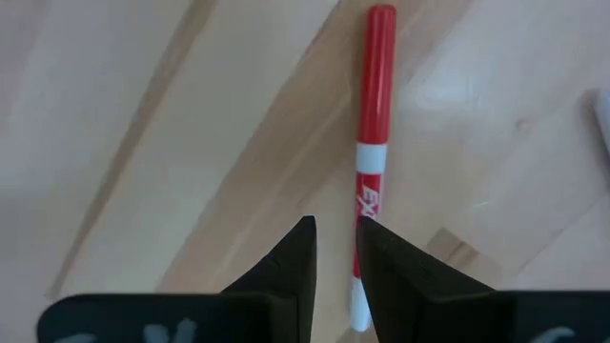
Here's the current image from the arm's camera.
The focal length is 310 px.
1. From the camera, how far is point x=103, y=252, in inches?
5.6 inches
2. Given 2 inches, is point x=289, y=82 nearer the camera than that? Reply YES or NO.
NO
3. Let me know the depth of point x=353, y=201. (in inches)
5.1 inches
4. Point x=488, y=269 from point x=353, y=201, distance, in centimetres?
7.0 centimetres
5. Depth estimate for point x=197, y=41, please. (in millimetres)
113 millimetres
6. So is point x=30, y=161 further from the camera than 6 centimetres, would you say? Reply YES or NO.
YES
